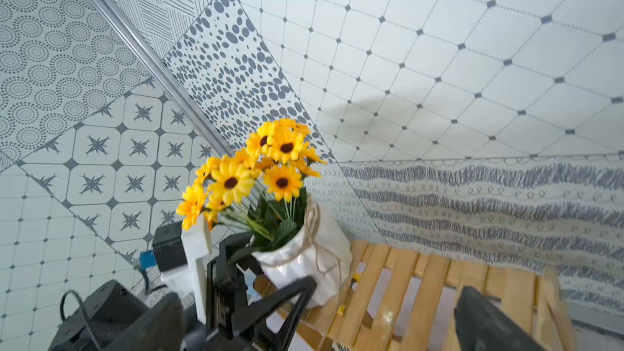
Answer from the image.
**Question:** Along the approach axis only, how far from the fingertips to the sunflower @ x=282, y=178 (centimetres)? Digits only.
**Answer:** 15.7

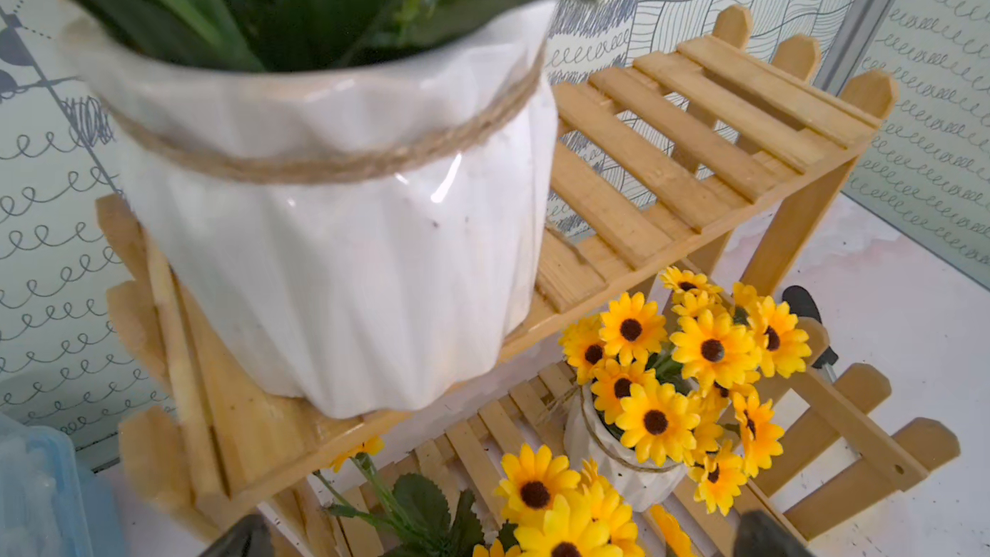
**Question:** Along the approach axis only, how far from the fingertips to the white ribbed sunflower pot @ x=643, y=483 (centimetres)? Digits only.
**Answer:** 15.4

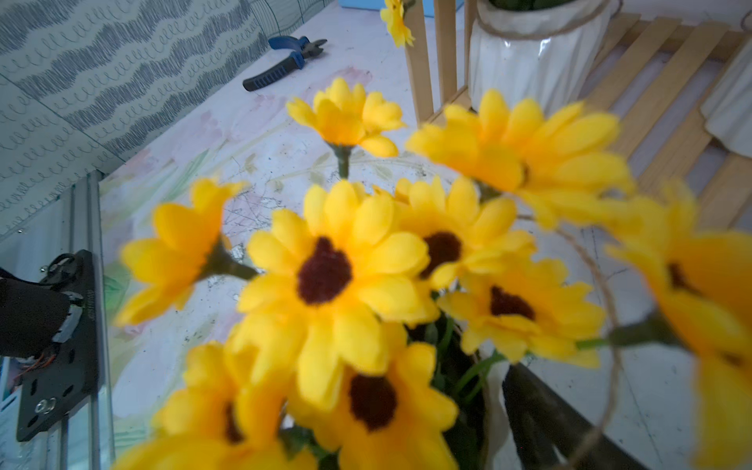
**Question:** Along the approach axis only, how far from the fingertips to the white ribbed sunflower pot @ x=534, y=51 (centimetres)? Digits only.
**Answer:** 14.6

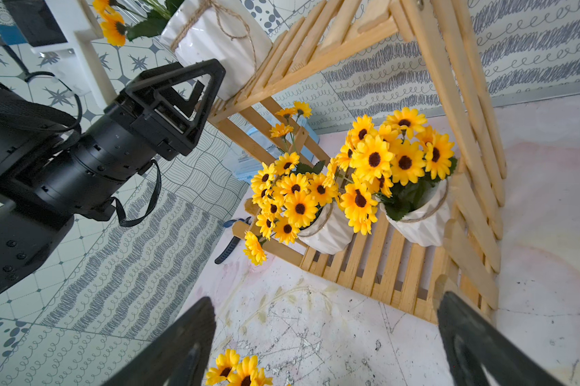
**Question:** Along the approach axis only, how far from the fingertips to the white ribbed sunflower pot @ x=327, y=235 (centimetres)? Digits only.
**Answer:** 21.3

